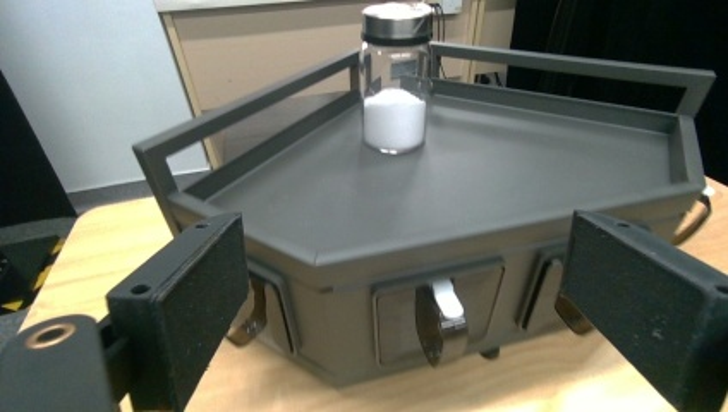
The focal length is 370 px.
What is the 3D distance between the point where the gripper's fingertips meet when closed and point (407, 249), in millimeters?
73

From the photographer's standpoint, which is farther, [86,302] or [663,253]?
[86,302]

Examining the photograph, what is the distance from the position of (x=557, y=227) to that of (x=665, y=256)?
13.9 centimetres

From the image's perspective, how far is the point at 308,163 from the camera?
313 mm

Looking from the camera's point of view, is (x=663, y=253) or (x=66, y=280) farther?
(x=66, y=280)

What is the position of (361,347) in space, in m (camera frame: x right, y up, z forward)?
(0.000, -0.083, 0.217)

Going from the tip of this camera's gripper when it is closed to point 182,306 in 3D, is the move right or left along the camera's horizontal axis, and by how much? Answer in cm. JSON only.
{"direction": "left", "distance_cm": 4.3}

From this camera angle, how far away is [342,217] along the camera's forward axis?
0.26 meters

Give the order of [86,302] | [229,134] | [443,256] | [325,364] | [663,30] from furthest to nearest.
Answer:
[229,134] → [663,30] → [86,302] → [325,364] → [443,256]

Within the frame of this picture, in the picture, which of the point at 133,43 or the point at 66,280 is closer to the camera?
the point at 66,280

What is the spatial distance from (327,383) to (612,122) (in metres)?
0.33

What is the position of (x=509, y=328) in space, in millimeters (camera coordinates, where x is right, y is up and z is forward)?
(99, -84, 251)

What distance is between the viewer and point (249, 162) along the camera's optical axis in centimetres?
29.9

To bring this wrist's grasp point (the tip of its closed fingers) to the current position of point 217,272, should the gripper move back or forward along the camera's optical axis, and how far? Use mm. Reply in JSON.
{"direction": "back", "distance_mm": 33}

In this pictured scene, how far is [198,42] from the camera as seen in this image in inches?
54.60

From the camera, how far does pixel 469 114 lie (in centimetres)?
38.3

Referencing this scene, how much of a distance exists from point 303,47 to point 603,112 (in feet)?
4.45

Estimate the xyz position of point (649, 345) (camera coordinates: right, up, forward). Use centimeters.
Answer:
(5.6, -2.8, 7.2)

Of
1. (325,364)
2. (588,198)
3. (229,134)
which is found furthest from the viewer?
(229,134)

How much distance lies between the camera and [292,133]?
33.7cm

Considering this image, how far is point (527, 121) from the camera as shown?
1.174 feet

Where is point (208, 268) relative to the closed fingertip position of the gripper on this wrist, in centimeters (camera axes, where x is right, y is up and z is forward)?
(-4.2, -0.6, -3.7)

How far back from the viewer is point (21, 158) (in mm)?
1122

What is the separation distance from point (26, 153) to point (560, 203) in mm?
1449

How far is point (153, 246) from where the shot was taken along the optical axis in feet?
1.24

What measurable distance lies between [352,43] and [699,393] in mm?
1628

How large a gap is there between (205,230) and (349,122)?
30.6cm
